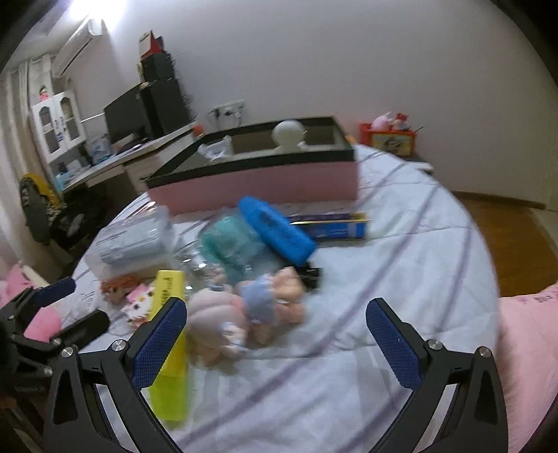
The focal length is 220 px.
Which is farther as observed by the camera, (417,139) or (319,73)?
(417,139)

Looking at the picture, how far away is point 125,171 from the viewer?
3.444 ft

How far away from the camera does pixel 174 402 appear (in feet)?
0.283

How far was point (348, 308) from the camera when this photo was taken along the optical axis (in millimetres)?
130

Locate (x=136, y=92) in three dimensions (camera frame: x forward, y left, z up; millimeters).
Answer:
(1028, 989, 1054)

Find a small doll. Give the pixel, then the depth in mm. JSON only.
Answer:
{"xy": [244, 314], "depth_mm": 114}

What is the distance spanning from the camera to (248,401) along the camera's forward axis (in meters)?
0.094

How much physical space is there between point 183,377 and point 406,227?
0.215 meters

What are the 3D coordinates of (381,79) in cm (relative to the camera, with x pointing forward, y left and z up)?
(94.4, -67.0, 99.6)

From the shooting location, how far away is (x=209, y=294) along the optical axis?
11.6 cm

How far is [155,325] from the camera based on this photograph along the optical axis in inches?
3.04

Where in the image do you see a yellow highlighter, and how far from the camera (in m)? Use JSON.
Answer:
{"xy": [175, 365], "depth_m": 0.101}

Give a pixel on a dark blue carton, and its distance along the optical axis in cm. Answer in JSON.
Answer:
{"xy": [335, 227], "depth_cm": 17.6}

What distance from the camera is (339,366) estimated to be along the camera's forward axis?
0.102 meters

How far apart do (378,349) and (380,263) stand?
70mm

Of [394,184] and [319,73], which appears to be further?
[319,73]

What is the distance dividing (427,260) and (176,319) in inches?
7.09

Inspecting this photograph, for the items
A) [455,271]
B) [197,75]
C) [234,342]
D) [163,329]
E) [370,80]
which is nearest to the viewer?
[163,329]

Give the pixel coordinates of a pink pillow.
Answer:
[530, 348]

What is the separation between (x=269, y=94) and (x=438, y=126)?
1.199 meters

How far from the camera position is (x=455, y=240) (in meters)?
0.149

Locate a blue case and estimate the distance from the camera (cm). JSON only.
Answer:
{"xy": [279, 233], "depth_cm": 16.5}
